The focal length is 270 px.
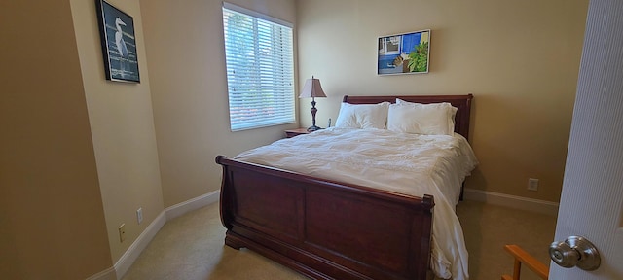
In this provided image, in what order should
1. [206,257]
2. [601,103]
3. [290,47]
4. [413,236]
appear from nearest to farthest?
[601,103] < [413,236] < [206,257] < [290,47]

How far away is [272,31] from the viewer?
11.5 ft

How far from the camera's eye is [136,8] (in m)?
2.18

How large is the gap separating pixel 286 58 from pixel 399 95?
5.38 feet

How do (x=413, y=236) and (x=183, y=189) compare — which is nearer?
(x=413, y=236)

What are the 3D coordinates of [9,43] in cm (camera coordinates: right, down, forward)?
(-150, -48, 133)

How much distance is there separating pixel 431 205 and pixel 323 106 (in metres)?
2.77

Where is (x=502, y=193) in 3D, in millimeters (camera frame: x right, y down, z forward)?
(1986, 561, 2791)

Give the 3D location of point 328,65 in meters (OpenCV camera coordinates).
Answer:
(0.23, -1.02, 3.68)

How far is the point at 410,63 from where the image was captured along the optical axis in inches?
120

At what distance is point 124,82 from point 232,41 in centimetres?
133

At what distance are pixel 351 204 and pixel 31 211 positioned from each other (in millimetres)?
1757

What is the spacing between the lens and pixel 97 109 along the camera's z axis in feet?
5.47

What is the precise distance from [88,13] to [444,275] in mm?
2454

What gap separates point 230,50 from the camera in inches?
118

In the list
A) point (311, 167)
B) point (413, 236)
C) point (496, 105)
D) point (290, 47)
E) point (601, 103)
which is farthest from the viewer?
point (290, 47)

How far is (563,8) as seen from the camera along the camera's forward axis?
89.9 inches

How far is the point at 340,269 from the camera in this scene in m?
1.60

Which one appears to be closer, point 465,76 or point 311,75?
point 465,76

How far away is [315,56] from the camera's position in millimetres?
3779

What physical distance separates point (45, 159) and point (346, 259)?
5.82 ft

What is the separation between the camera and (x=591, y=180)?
487 mm

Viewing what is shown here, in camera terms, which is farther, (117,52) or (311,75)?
(311,75)
